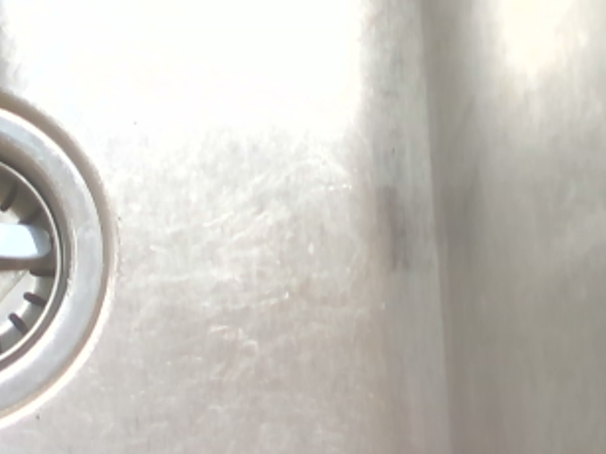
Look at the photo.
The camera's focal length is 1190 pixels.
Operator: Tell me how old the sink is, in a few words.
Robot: Can't tell from the photo.
Operator: Give me the range from the camera to the basin floor seen at (259, 259). Answer in cm. Return JSON.
Robot: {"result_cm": 40.2}
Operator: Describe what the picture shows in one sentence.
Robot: A close view of the inside of a scratched stainless steel sink, with part of a round drain and its strainer at the left edge.
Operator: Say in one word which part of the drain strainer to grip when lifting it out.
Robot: Handle
Operator: What's the distance to point (289, 407) from the camera position (cm)? Return JSON.
Robot: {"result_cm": 39.9}
